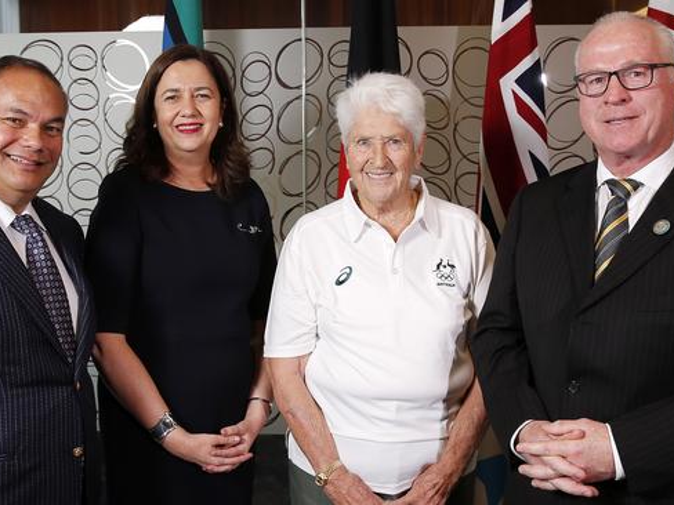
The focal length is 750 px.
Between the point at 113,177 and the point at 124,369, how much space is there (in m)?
0.62

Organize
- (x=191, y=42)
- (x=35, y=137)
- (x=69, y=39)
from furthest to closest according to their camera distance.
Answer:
(x=69, y=39) > (x=191, y=42) > (x=35, y=137)

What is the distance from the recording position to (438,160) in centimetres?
418

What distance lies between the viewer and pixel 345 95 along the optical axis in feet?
7.28

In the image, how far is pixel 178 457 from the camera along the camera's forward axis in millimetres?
2378

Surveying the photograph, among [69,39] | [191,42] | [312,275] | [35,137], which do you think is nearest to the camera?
[35,137]

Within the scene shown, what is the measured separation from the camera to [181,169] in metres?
2.50

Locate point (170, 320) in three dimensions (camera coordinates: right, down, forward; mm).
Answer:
(-525, 216, 2366)

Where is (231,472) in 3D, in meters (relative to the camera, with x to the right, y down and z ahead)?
(-0.35, 0.72, 2.46)

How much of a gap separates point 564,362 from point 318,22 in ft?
9.56

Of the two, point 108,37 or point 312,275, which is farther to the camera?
point 108,37

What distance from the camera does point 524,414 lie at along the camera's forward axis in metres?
1.83

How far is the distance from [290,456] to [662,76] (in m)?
1.46

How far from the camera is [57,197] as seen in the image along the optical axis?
422cm

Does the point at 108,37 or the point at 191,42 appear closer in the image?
the point at 191,42

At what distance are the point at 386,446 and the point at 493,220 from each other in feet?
4.05

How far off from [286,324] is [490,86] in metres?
1.44

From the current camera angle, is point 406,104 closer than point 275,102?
Yes

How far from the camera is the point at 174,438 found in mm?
2331

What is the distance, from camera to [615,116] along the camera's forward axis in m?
1.77

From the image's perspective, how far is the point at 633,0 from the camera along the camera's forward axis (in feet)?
14.0

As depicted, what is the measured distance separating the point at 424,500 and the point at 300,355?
536mm

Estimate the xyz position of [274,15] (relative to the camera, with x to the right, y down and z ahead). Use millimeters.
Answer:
(-349, -1316, 4178)
